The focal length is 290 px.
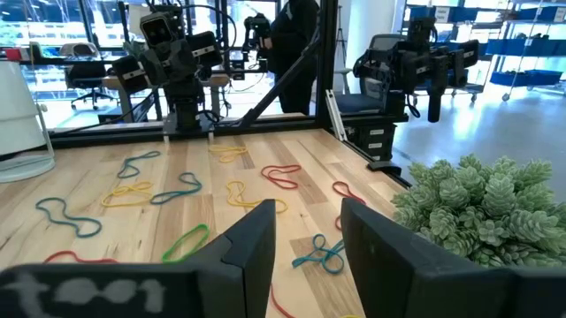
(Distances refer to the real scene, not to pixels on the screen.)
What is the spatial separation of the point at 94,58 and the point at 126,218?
4200mm

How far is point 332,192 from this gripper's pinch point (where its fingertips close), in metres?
0.378

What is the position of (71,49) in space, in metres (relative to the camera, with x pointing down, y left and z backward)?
(-1.421, 2.707, -3.591)

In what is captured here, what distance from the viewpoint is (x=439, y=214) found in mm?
227

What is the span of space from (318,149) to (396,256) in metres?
0.596

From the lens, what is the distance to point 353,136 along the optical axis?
0.831 m

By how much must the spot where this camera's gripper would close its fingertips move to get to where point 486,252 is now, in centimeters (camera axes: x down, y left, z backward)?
(5.1, -14.6, -10.9)

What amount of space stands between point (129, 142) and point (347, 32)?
11.458 feet

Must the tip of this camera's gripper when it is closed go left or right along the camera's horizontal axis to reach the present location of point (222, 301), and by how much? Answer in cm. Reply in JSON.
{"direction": "left", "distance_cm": 1.9}

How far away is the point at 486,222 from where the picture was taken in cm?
20.7

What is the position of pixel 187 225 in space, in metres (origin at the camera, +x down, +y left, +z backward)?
(0.087, 0.134, -0.391)

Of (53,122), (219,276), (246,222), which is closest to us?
(219,276)

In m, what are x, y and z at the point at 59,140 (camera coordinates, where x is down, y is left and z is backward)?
(-0.051, 0.521, -0.656)

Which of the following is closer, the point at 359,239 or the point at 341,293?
the point at 359,239

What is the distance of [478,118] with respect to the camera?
391.5 centimetres

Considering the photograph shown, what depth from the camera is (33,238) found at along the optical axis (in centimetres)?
36.3

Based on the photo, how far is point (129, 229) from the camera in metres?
0.384

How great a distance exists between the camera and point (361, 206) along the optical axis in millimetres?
96

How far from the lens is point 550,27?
4.157 meters

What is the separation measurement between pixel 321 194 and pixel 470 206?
265 mm

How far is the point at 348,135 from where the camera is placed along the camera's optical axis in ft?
2.703

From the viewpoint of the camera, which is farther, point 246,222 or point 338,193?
point 338,193

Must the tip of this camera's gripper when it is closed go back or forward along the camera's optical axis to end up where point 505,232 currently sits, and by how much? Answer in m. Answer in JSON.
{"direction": "forward", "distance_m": 0.093}

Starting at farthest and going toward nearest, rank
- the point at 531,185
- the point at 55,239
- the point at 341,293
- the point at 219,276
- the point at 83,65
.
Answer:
the point at 83,65
the point at 55,239
the point at 341,293
the point at 531,185
the point at 219,276

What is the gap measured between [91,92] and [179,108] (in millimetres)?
3773

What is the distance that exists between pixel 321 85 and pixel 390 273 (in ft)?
2.420

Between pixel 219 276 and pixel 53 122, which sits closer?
pixel 219 276
